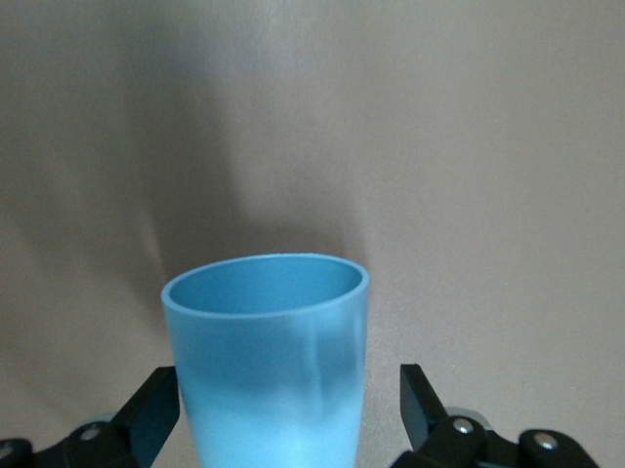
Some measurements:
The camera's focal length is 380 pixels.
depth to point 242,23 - 17.5 cm.
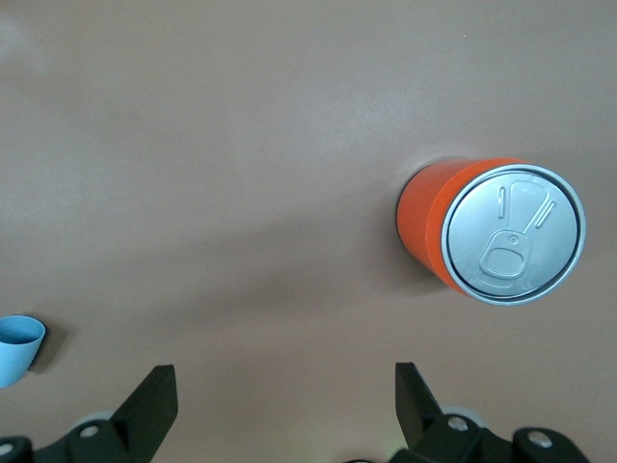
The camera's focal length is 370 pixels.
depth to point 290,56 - 58.2 cm.
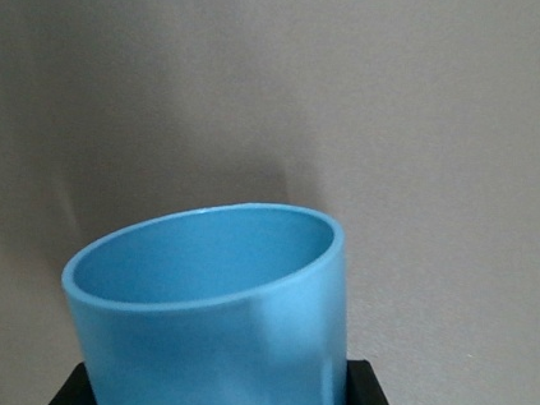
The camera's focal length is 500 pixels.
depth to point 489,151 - 19.2 cm.
